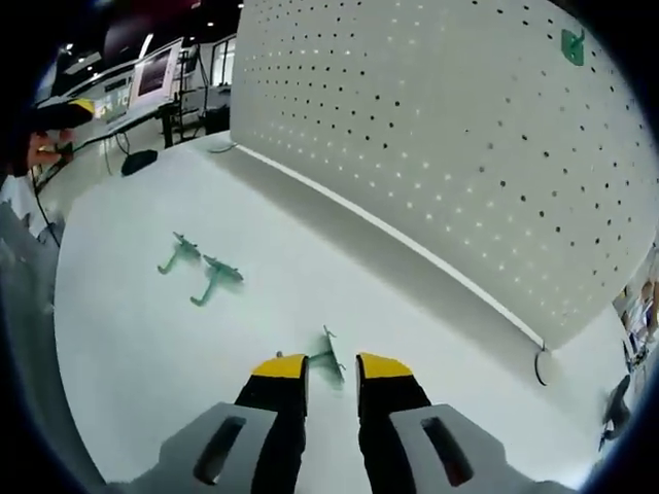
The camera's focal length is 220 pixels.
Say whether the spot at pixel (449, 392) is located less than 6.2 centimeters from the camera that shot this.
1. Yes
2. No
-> 2
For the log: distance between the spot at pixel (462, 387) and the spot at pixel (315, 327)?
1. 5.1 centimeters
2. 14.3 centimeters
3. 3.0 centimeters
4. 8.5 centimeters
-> 2
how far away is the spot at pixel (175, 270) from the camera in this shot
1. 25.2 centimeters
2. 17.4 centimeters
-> 2
